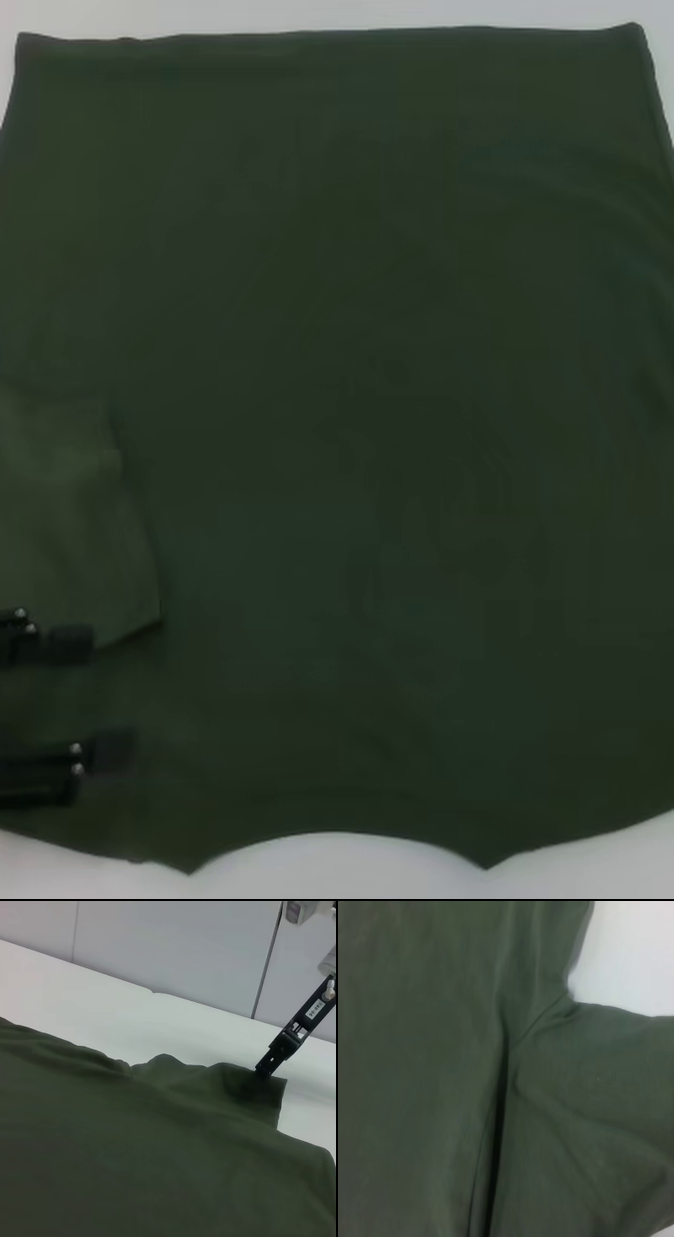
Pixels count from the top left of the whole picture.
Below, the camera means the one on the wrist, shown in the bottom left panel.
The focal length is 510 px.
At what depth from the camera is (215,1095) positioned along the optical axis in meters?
0.548

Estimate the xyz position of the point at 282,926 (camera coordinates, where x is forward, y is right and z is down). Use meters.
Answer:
(0.796, 0.176, -0.219)

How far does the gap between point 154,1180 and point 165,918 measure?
0.572m

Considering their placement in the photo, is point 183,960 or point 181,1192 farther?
point 183,960

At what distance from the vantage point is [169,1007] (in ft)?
2.728

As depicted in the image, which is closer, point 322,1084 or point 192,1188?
point 192,1188

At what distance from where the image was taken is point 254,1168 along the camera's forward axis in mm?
435

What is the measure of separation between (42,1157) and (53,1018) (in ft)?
1.051

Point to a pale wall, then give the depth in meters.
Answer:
[178, 924], 0.855 meters

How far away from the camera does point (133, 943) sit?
896 mm

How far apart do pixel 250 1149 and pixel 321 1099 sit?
0.185m

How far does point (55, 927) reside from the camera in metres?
0.942

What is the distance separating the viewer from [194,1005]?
0.870m

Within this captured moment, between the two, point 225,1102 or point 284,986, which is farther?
point 284,986

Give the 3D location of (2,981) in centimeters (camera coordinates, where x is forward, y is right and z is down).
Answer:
(78.2, -25.2, -13.3)

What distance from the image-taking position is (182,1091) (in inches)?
21.38

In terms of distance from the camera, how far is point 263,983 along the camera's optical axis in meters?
0.835

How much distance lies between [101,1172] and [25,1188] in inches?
2.31
